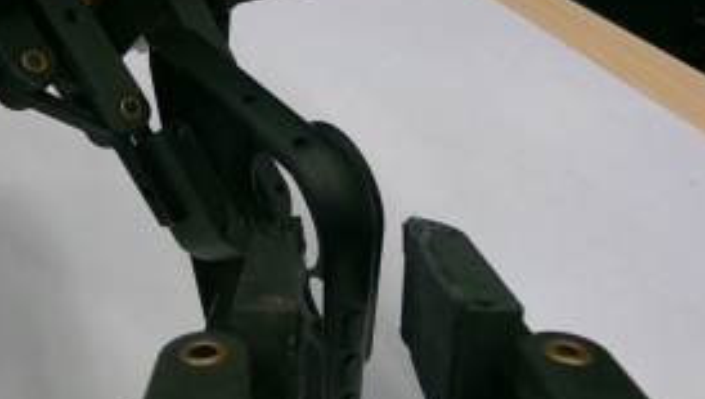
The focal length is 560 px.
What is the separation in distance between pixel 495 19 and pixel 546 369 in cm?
50.5

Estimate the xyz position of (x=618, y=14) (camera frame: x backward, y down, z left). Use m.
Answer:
(-1.578, -0.493, -0.707)

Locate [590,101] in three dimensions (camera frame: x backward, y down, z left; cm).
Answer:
(-43.8, -7.3, -17.7)

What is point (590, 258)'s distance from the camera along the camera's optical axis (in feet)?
1.072

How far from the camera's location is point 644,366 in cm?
27.8

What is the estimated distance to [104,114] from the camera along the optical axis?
0.126 m

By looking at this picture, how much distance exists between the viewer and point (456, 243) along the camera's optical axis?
100mm

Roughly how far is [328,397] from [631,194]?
0.300m

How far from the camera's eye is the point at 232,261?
14.9 cm

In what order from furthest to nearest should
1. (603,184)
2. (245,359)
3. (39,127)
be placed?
(39,127) > (603,184) > (245,359)

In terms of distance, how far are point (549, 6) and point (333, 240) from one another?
56.6cm

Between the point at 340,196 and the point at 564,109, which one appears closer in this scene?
the point at 340,196

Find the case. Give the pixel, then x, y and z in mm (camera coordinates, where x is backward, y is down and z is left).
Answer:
(343,209), at (-104, 2, 2)

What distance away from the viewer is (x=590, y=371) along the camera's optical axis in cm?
6.9

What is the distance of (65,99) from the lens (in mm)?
128

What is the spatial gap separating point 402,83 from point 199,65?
13.60 inches

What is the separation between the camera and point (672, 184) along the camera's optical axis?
1.224 feet

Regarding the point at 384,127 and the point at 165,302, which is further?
the point at 384,127
